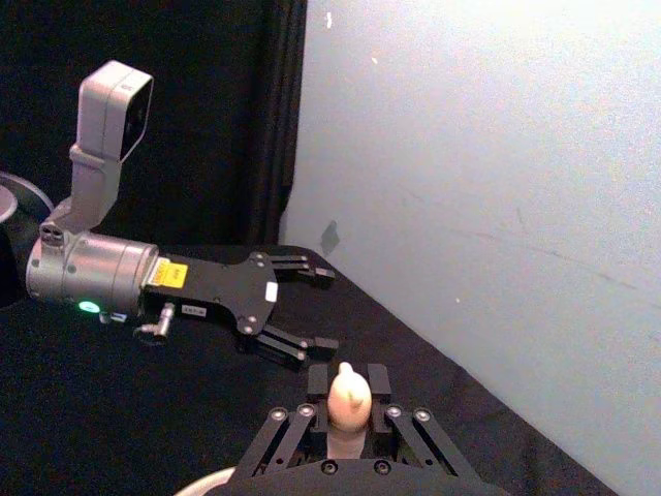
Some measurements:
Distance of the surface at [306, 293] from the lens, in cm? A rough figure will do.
65 cm.

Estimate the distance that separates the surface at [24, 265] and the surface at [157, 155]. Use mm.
About 581 mm apart.

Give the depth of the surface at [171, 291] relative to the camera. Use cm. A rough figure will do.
The surface at [171, 291] sits about 30 cm away.

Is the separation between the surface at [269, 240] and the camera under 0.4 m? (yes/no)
No

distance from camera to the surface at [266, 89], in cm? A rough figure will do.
Looks like 86 cm.

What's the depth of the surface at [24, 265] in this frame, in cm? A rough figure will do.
Close to 28 cm.

